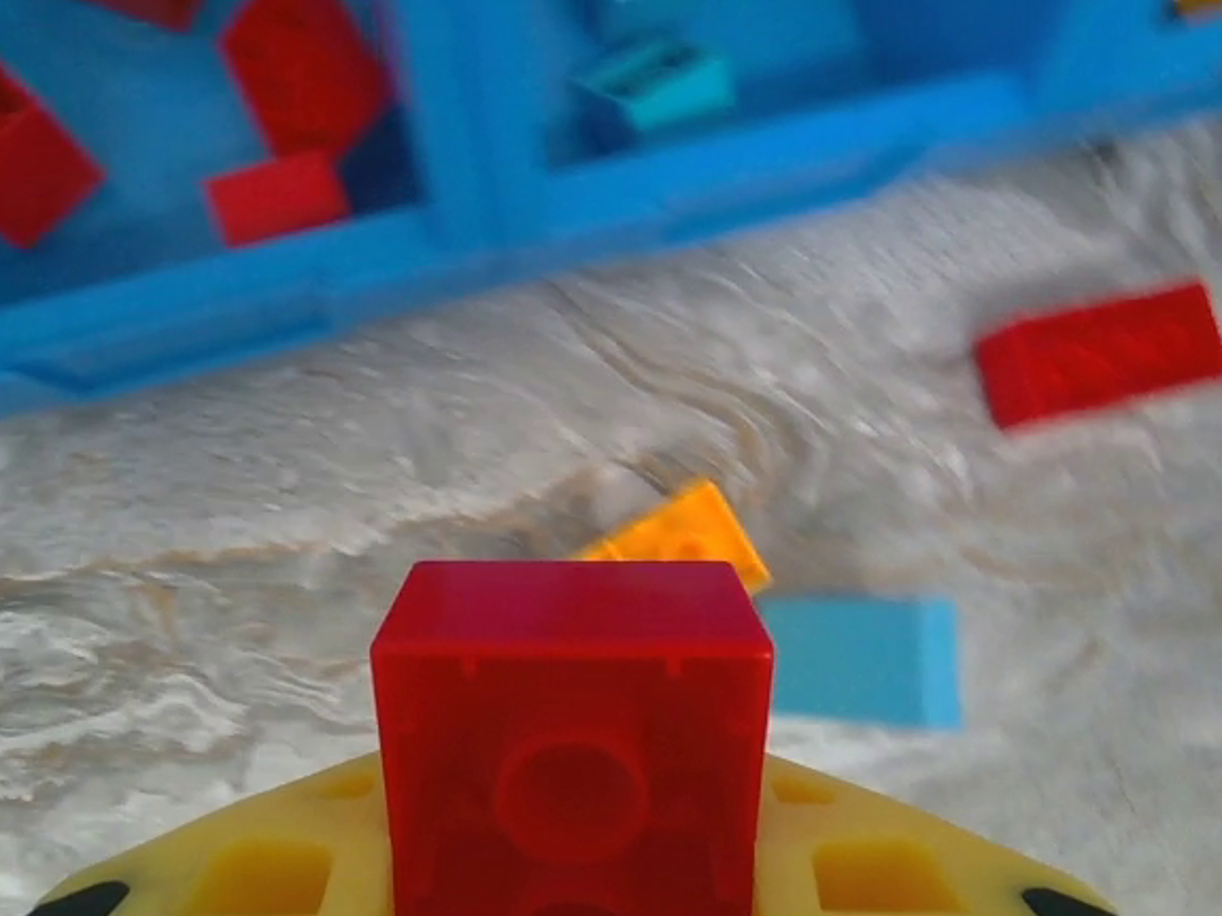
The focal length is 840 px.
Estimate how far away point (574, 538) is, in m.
0.243
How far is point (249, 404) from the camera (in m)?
0.239
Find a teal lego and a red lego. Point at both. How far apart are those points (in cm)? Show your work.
Teal lego: pixel (655, 79), depth ≈ 23.1 cm
Red lego: pixel (1101, 353), depth ≈ 24.0 cm
Difference across the image ≈ 15.1 cm
Depth difference = 24.0 − 23.1 = 0.9 cm
Total distance = √(difference across the image² + depth difference²) = √(15.1² + 0.9²) = 15.1 cm
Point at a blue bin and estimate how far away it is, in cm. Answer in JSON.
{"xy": [168, 338], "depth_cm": 19.3}
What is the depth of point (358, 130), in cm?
21.8
